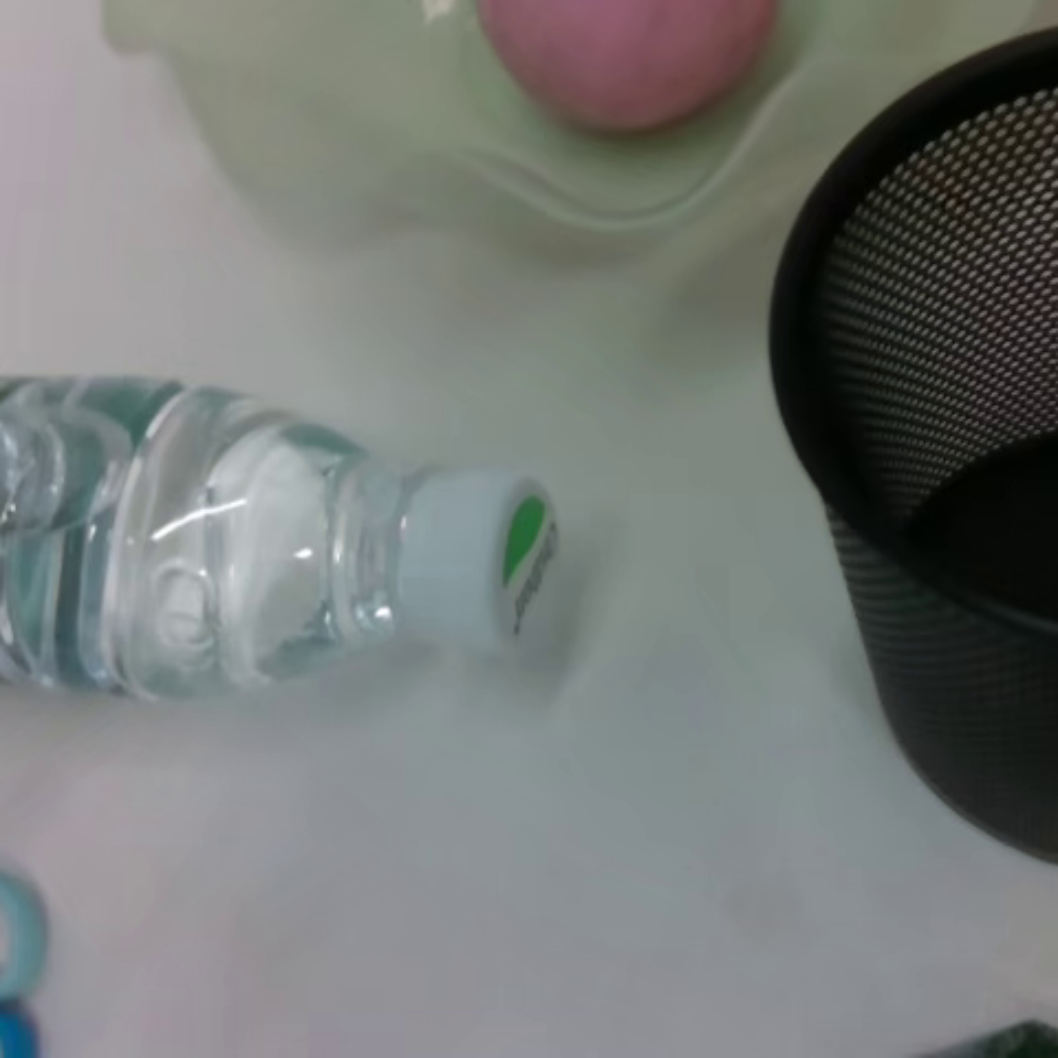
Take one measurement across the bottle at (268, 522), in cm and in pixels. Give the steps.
Physical size: about 5.0 cm
Edges: (268, 408), (268, 682)
Size in pixels = 682 - 408 = 274 px
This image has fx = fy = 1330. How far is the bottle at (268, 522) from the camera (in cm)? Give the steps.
Distance from the camera = focal length * physical size / size in pixels = 1330 * 5.0 / 274 = 24.3 cm
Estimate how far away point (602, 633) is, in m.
0.261
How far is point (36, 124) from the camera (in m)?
0.374
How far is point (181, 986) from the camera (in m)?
0.246
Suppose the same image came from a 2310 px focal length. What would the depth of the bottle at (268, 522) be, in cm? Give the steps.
Distance from the camera = focal length * physical size / size in pixels = 2310 * 5.0 / 274 = 42.2 cm
